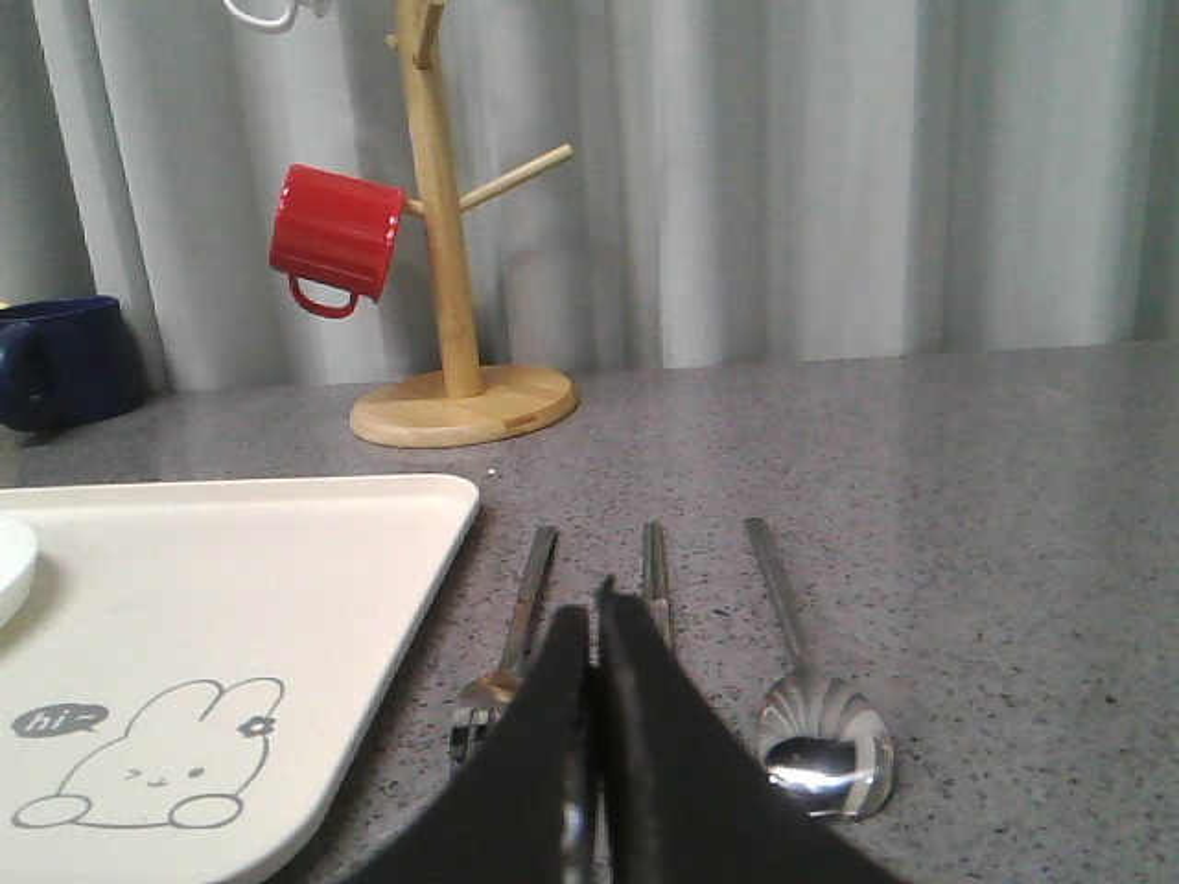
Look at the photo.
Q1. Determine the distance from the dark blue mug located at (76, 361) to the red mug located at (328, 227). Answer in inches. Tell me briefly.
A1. ~9.4 in

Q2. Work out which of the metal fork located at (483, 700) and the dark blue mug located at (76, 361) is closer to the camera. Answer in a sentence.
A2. The metal fork is closer.

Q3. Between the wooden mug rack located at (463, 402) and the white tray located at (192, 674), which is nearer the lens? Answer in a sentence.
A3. It's the white tray.

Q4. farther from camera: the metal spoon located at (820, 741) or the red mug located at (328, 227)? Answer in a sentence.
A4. The red mug sits farther back.

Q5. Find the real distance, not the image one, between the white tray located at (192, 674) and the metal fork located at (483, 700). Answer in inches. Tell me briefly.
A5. approx 4.8 in

